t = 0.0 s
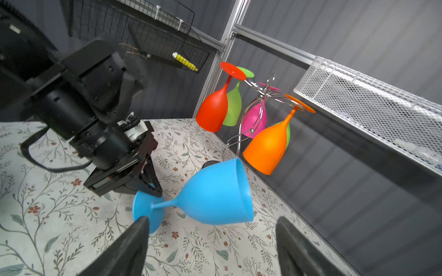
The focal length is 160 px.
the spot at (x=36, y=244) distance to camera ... 0.25 meters
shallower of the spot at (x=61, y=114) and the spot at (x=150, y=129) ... The spot at (x=61, y=114)
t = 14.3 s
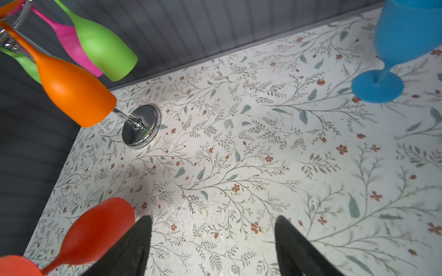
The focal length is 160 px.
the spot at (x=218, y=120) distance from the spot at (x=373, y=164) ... 0.31 meters
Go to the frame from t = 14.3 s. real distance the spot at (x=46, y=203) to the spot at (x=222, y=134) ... 0.73 meters
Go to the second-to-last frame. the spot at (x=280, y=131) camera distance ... 0.37 meters
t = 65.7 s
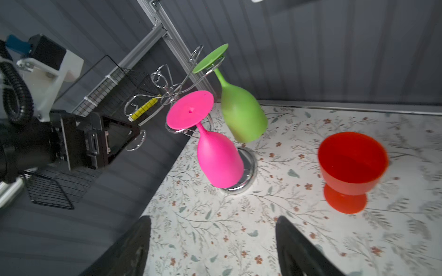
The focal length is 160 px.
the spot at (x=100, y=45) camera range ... 0.46 meters
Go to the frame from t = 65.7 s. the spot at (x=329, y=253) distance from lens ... 0.33 meters
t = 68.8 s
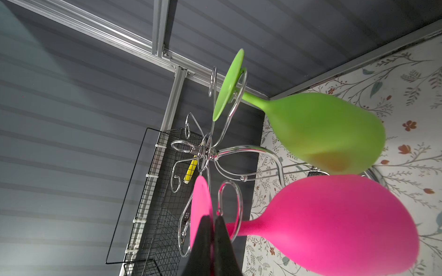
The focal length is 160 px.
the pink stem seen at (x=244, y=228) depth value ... 0.13 meters
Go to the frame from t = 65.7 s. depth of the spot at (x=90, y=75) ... 0.46 meters
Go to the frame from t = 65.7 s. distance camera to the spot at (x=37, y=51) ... 0.16 meters
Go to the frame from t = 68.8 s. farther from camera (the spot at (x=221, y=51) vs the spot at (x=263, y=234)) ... The spot at (x=221, y=51)
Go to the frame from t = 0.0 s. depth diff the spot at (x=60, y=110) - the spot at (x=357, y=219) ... -0.37 meters
